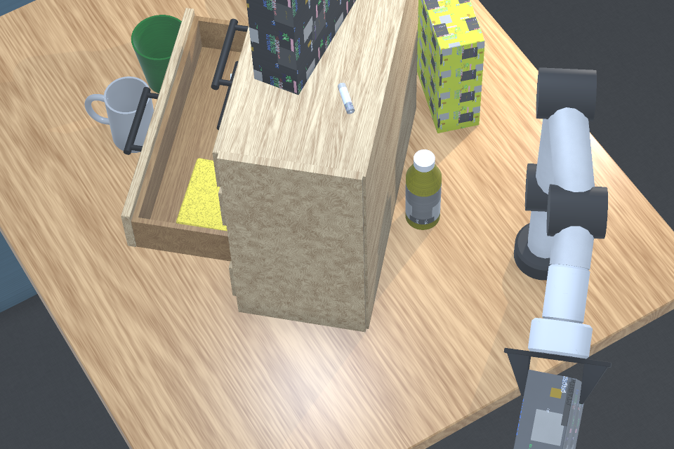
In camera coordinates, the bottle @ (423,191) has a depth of 2.55 m.
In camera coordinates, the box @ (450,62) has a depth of 2.59 m.
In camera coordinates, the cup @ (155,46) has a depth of 2.78 m.
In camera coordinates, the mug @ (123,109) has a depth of 2.74 m.
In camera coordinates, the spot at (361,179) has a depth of 2.23 m.
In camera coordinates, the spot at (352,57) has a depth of 2.33 m.
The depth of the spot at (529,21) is 4.04 m.
